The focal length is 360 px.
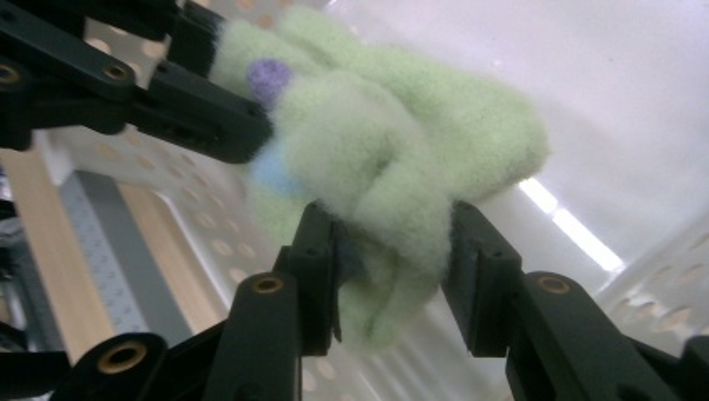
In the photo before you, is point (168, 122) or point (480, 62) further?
point (480, 62)

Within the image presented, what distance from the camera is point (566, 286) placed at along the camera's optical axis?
0.07 m

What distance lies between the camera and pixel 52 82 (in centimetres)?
9.1

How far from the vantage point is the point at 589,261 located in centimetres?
13.5

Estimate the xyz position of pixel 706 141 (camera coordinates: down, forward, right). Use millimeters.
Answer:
(-22, 132, 129)

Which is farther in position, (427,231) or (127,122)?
(127,122)

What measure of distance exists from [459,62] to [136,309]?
0.16m

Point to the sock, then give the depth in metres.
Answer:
(402, 126), 0.087 metres

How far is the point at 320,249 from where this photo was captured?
7.2 centimetres

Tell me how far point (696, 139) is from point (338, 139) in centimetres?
13.8

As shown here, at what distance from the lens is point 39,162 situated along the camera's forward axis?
260 mm

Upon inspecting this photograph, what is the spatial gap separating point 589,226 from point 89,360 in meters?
0.15

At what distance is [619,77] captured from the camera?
0.481ft

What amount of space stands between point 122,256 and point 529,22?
18.6 cm

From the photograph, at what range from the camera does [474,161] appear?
0.09 meters

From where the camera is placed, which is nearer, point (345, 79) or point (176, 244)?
point (345, 79)

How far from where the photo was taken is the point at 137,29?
128mm

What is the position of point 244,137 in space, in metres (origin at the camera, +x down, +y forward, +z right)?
(-0.017, 0.098, -0.029)
